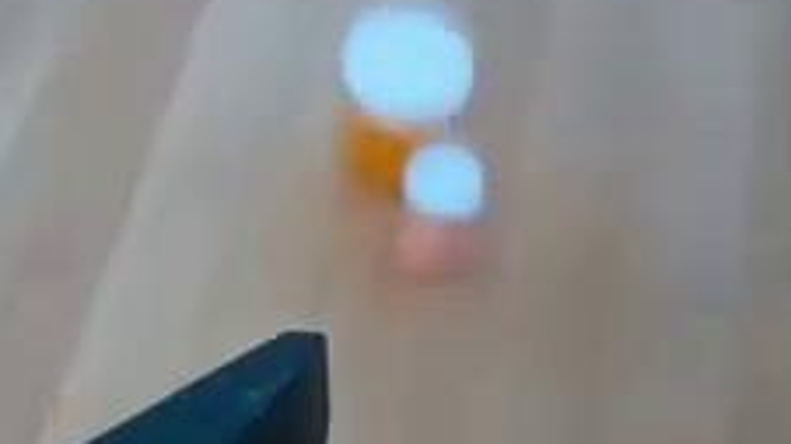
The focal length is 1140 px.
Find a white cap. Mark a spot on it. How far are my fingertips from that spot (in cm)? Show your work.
Where the fingertips would meet: at (615, 394), depth ≈ 11.0 cm
White cap: at (411, 61), depth ≈ 40.3 cm
Forward = object depth − fingertip depth = 40.3 − 11.0 = 29.3 cm
Right of the fingertips ≈ -4.5 cm
Down from the fingertips ≈ -6.7 cm
Total distance = √(forward² + right² + down²) = √(29.3² + (-4.5)² + (-6.7)²) = 30.4 cm
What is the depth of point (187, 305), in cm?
41.3
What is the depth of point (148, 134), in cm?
44.4
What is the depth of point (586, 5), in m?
0.513
